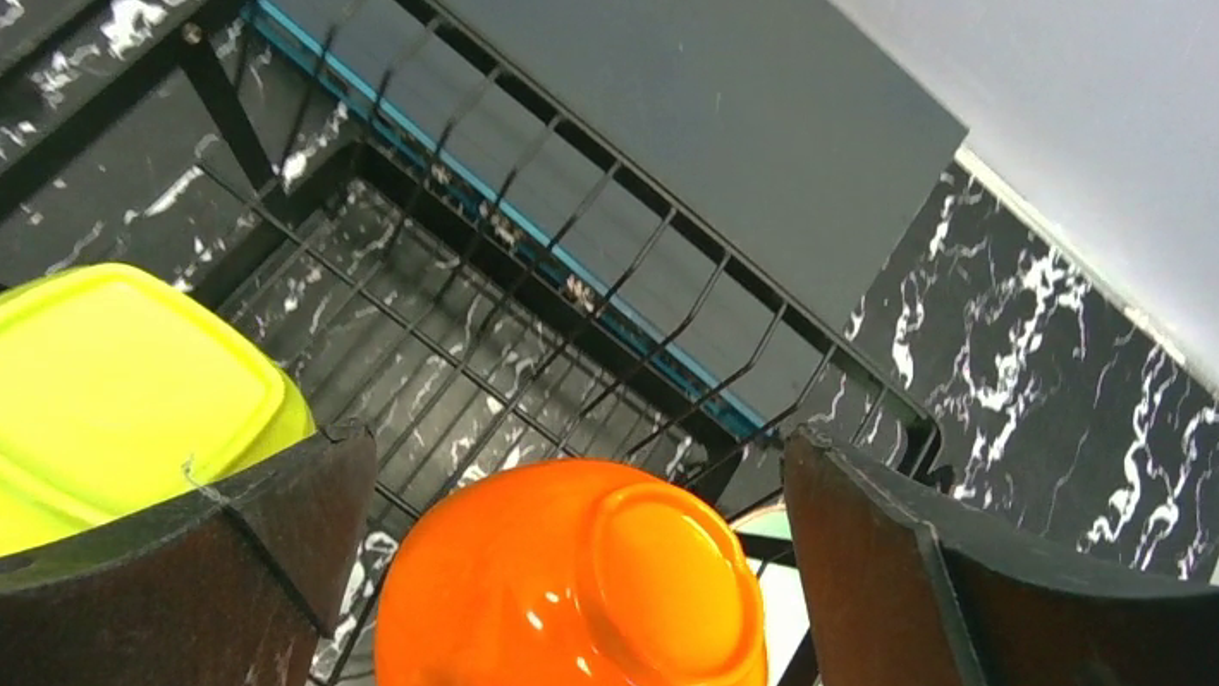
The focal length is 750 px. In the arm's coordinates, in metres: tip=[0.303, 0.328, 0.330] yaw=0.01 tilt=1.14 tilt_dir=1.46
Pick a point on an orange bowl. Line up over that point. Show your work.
Orange bowl: pixel (568, 633)
Going straight down, the gripper lands at: (527, 465)
Gap right in the picture ≈ 0.005 m
Gap up in the picture ≈ -0.041 m
Picture right, in the arm's axes = (cos(yaw), sin(yaw)) = (cos(0.01), sin(0.01)) = (1.000, 0.010)
Picture up, in the arm's axes = (-sin(yaw), cos(yaw)) = (-0.010, 1.000)
Move = gap right × picture right + gap up × picture up = 0.005 × (1.000, 0.010) + (-0.041) × (-0.010, 1.000) = (0.005, -0.041) m
Target = tip + move = (0.303, 0.328) + (0.005, -0.041) = (0.308, 0.287) m
Length of the move = √(0.005² + (-0.041)²) = 0.041 m
Lined up before the move (within 0.02 m)? 0.041 ≥ 0.02, so no
